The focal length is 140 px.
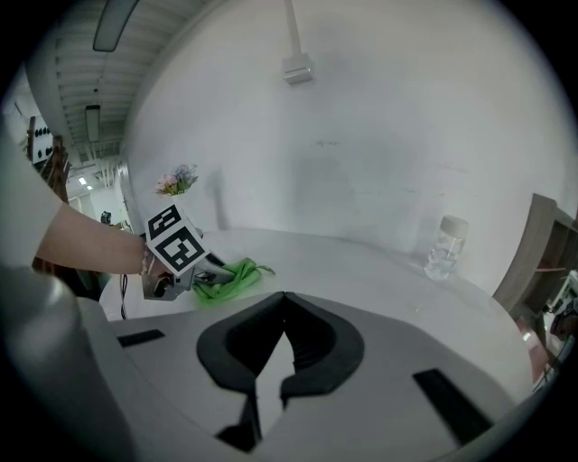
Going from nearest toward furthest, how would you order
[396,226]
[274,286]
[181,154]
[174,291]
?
[174,291]
[274,286]
[396,226]
[181,154]

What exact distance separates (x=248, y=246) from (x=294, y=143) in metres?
0.38

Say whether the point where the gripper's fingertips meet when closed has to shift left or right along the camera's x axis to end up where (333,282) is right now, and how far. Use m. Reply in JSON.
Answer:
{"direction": "right", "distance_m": 0.111}

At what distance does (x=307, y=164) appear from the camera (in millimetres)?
421

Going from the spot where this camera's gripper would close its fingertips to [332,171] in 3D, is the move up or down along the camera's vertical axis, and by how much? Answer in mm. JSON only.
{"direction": "up", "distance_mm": 225}

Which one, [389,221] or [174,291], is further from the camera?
[389,221]

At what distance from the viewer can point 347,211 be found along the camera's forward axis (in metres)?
0.42

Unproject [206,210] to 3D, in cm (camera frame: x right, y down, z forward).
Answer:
(-46.0, -9.4, 71.9)

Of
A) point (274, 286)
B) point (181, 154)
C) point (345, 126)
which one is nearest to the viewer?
point (274, 286)

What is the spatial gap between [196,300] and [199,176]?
666mm

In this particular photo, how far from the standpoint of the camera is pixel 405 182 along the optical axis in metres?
0.32

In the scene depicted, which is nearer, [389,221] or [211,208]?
[389,221]

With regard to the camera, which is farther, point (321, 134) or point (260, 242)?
point (260, 242)

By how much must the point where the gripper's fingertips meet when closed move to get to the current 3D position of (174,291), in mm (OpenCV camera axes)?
(-187, 58, 79)

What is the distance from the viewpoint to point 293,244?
45.2cm

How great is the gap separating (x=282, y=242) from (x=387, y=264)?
0.33m

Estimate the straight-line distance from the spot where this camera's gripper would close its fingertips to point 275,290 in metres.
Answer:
0.19

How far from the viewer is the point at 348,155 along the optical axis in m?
0.36

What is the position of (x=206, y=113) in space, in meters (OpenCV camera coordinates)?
(-0.391, -0.557, 0.495)

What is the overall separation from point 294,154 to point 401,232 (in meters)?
0.43

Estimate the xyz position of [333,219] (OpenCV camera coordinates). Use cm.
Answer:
(16.0, -2.5, 44.8)

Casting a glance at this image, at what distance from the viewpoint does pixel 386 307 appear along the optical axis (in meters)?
0.20

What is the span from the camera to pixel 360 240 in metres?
0.43

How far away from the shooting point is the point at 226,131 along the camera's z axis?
1.614ft

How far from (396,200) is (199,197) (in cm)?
92.4

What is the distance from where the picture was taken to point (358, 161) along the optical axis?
0.36 metres

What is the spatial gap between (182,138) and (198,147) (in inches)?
7.69
